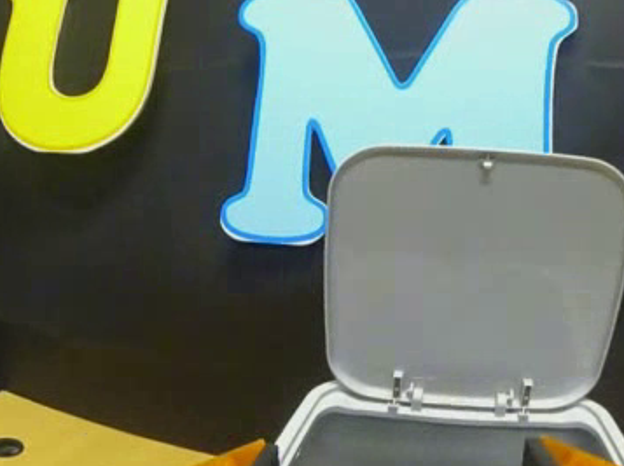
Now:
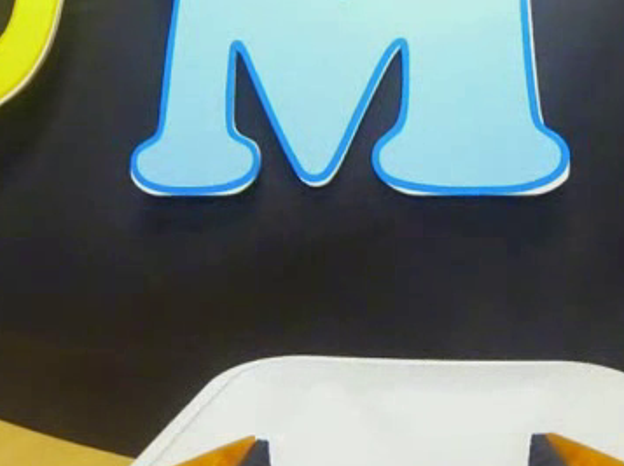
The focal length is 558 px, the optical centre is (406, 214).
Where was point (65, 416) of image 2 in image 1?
[132, 413]
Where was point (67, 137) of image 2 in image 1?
[155, 179]
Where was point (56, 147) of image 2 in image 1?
[146, 188]
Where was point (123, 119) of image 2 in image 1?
[210, 172]
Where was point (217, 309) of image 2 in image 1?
[282, 331]
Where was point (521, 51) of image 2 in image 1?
[542, 143]
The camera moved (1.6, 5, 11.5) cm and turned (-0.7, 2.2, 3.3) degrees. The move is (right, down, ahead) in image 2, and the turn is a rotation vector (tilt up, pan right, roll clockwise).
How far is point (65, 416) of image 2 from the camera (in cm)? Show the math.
Same point in image 1: (132, 413)
Lens distortion: too large to triangulate
Depth: about 51.8 cm
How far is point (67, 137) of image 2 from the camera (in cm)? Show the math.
Same point in image 1: (155, 179)
Lens distortion: too large to triangulate
Depth: about 44.6 cm
